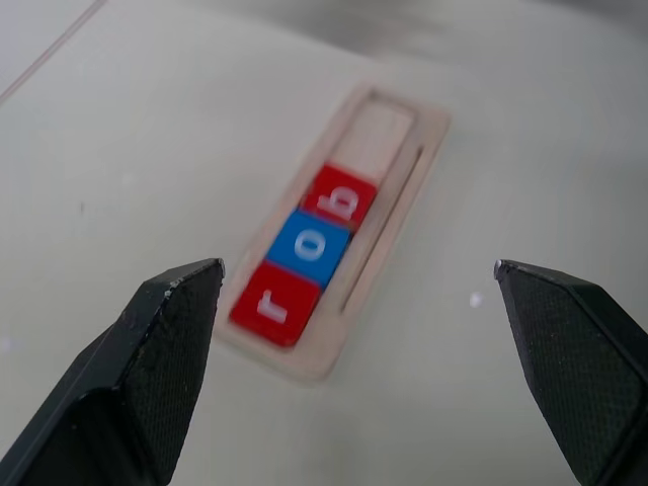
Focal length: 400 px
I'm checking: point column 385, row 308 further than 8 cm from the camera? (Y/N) Y
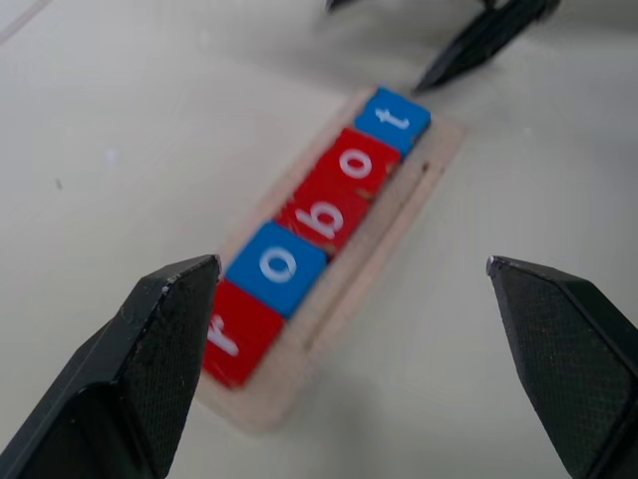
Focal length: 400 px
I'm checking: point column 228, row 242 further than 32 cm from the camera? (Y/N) N
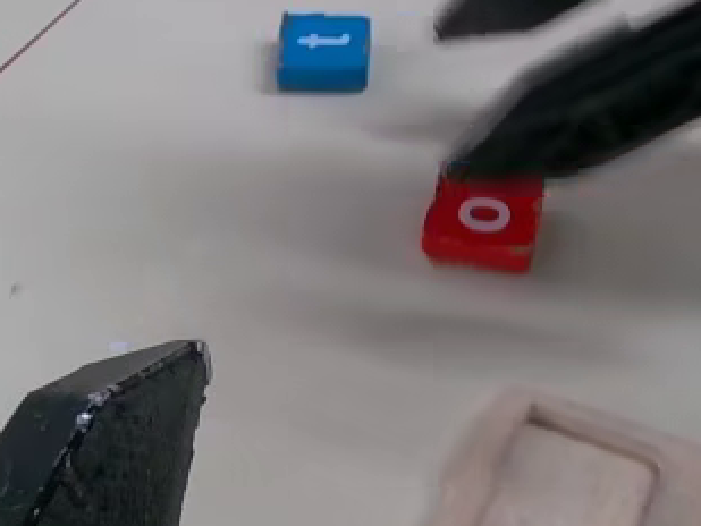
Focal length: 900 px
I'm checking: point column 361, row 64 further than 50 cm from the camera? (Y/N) N
